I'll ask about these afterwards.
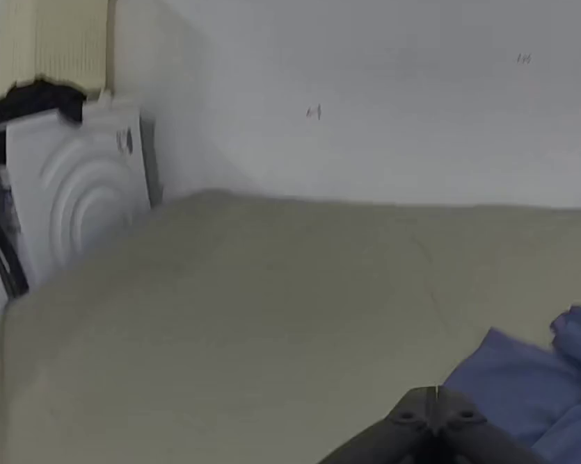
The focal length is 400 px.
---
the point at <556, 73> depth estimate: 36 inches
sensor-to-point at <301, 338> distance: 22 inches
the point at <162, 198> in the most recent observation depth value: 59 inches
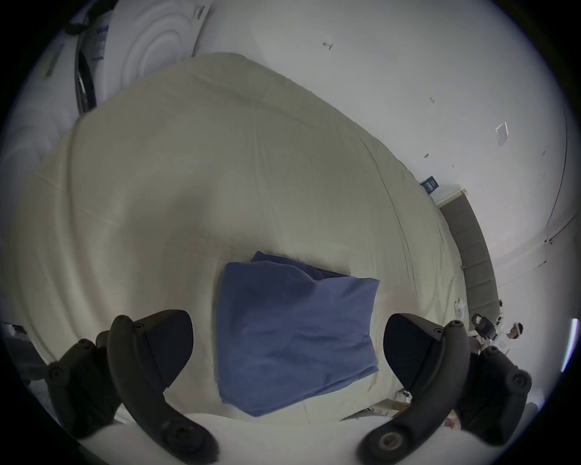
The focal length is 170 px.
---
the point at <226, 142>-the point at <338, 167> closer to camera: the point at <226, 142>
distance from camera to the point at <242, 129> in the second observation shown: 11 inches
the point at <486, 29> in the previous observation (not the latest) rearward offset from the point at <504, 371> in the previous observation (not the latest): 21 inches
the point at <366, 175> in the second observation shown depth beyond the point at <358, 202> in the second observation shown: 3 inches
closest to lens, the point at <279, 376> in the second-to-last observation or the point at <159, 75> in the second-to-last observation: the point at <279, 376> in the second-to-last observation
